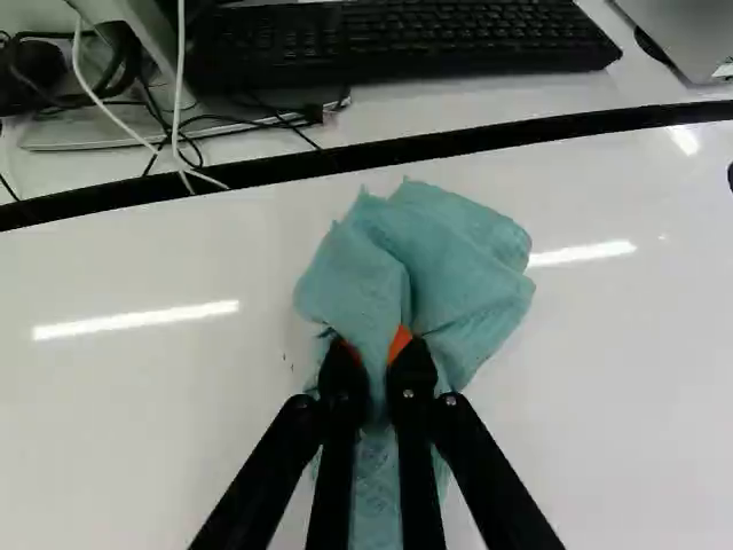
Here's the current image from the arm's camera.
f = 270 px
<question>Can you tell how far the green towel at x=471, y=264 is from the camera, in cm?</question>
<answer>15 cm.</answer>
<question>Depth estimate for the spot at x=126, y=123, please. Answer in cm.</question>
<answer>26 cm.</answer>
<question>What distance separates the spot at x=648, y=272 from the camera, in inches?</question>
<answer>9 in.</answer>
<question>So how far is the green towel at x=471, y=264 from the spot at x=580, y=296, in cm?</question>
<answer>14 cm.</answer>
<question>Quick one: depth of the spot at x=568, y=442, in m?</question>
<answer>0.19 m.</answer>
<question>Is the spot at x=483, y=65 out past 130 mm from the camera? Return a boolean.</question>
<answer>True</answer>
